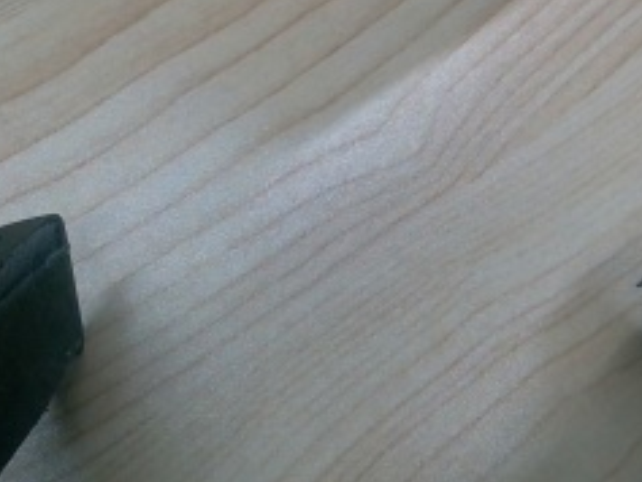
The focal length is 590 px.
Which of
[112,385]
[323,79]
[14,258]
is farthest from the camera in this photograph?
[323,79]

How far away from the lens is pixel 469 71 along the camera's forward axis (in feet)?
0.385

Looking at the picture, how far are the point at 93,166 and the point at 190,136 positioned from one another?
19 mm

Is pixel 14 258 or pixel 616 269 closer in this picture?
pixel 14 258

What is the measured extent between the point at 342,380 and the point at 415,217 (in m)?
0.032

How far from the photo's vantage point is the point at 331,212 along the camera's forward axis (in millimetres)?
105

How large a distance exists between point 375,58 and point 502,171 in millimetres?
34

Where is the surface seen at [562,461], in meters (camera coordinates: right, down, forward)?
(0.037, 0.034, 0.089)

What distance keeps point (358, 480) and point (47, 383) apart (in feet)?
0.153

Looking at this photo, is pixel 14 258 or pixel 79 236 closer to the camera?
pixel 14 258

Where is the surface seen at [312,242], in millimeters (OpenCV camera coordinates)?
(-1, 0, 103)

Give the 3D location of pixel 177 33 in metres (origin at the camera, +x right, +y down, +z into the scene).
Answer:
(-0.029, -0.042, 0.121)

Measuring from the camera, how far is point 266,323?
97 millimetres

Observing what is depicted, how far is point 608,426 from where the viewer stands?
0.299 ft

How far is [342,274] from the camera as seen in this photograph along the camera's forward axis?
10.1cm

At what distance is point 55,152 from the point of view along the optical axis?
110 millimetres

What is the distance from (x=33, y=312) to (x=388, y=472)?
0.055m

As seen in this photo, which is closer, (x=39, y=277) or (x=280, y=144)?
(x=39, y=277)

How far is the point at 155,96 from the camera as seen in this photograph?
0.115m

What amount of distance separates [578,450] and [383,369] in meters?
0.032

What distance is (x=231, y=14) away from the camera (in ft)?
0.402

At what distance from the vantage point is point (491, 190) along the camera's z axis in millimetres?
107

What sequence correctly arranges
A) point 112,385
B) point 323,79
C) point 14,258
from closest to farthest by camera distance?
point 14,258 → point 112,385 → point 323,79
